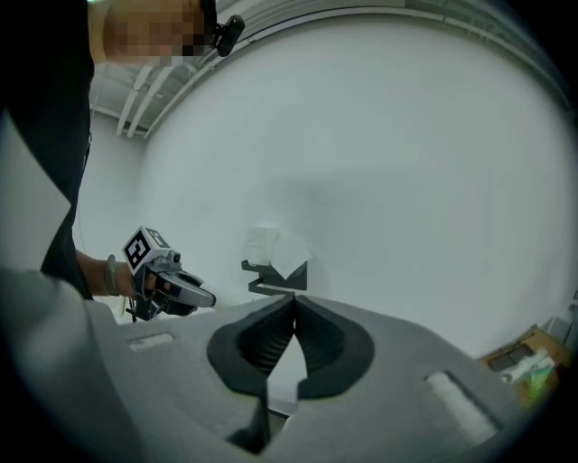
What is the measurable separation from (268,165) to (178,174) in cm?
70.6

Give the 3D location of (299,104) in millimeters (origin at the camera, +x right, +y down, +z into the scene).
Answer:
(37, -485, 426)

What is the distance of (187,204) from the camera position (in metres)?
0.646

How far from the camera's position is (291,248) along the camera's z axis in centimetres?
40.9

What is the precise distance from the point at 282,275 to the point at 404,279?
35.1 cm

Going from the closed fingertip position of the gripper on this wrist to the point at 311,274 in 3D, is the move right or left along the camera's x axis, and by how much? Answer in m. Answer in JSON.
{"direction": "right", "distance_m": 0.073}

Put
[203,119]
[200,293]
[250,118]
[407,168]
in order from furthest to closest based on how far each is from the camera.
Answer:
[203,119] > [250,118] > [407,168] > [200,293]

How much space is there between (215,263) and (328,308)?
601 millimetres

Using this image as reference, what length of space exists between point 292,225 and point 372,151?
34.4cm

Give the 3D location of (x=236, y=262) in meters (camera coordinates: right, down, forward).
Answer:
(-0.212, 0.135, 0.510)

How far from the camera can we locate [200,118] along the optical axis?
0.679 meters

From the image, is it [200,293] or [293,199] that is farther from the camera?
[293,199]

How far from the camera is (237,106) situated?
0.543m

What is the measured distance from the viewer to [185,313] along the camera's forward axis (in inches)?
7.95

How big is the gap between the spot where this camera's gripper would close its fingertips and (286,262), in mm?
277

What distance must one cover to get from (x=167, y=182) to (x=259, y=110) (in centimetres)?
83.5

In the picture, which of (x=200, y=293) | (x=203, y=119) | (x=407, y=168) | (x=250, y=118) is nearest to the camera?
(x=200, y=293)

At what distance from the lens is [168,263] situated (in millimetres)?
205

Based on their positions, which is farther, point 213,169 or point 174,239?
point 174,239

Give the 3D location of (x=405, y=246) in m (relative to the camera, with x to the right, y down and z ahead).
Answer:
(0.324, 0.051, 0.317)

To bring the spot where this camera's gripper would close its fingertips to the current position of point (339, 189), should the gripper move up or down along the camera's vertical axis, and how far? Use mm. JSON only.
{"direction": "up", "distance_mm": 168}

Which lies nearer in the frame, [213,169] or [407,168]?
[407,168]

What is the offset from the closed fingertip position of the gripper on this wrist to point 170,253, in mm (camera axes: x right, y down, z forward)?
(-232, -3, 113)

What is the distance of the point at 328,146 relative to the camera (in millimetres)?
394

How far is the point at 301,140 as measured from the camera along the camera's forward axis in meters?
0.423

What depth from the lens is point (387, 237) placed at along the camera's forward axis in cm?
33.5

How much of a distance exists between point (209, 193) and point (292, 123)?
46.7cm
